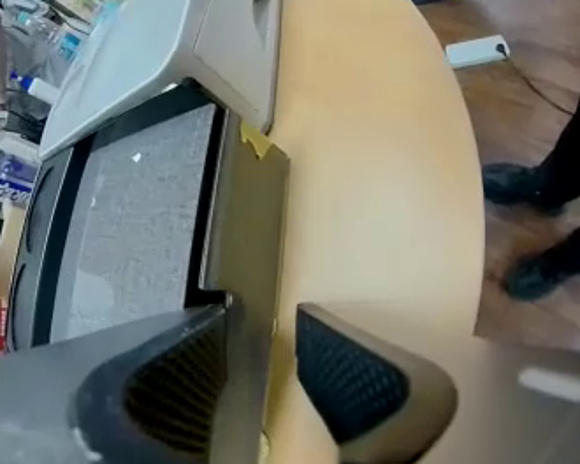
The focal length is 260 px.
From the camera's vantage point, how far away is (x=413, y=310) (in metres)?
0.115

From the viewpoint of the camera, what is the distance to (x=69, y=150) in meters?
0.157

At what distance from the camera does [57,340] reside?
0.137 metres

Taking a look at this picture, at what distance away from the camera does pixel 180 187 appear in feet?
0.334

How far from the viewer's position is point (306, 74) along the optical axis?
0.159 m

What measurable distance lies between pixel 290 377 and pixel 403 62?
0.181 m

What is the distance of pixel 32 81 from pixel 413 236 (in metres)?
0.747

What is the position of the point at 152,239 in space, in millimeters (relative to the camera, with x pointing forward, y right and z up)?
(105, -58, -5)

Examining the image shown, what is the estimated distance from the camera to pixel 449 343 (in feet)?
0.347

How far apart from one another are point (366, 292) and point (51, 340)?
20.1 cm

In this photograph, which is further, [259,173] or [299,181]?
[299,181]

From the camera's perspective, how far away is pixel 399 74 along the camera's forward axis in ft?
0.421

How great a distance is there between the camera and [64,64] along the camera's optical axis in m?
0.412

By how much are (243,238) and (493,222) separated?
0.876 metres

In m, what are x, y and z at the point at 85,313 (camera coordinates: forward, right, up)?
(0.125, -0.111, -0.052)

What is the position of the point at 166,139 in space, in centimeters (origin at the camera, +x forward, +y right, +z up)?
(11.3, -6.0, 4.3)

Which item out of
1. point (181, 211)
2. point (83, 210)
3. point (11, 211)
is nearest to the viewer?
point (181, 211)

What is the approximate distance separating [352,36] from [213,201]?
14.6 centimetres

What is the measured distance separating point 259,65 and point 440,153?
0.397 ft

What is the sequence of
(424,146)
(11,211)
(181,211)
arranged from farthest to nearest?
(11,211)
(424,146)
(181,211)

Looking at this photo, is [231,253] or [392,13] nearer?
[231,253]

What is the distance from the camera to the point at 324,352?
0.344 feet

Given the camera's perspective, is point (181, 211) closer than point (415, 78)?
Yes
